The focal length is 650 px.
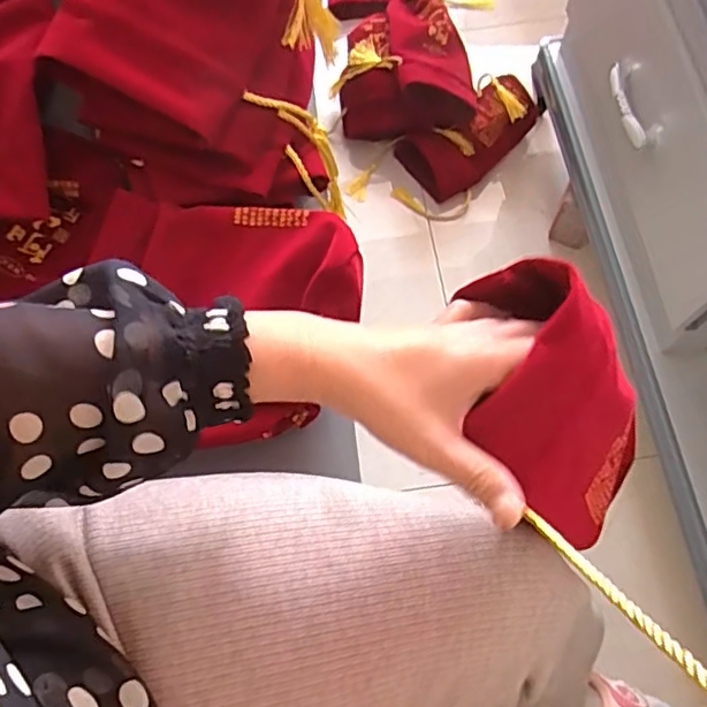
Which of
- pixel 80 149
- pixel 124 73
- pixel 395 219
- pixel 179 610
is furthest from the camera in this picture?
pixel 395 219

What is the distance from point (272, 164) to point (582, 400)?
1.017 feet

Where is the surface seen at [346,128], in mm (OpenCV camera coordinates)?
(-12, -346, 1013)

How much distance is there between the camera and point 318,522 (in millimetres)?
397

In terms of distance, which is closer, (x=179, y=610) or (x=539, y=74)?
(x=179, y=610)

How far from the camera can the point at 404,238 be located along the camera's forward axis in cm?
100.9

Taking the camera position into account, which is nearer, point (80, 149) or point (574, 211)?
point (80, 149)

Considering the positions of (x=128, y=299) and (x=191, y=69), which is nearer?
(x=128, y=299)

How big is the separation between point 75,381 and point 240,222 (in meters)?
0.228

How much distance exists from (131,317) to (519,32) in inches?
42.92

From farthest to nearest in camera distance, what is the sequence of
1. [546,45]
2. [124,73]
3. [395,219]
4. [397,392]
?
[395,219] → [546,45] → [124,73] → [397,392]

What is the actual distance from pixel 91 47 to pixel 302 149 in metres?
0.166

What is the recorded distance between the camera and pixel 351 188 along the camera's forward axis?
1037 mm

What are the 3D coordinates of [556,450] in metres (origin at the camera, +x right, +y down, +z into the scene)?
(0.104, 0.050, 0.335)

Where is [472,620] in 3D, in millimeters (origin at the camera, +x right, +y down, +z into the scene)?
(68, 153, 373)

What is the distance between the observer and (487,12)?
1.128m

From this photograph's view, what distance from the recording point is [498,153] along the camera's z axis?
98.8cm

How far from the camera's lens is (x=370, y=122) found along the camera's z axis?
3.255 feet

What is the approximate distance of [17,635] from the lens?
0.297 m

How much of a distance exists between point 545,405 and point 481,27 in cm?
101.8

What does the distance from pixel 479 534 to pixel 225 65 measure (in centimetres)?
37.1

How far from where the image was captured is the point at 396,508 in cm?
41.6

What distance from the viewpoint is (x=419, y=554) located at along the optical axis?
386mm
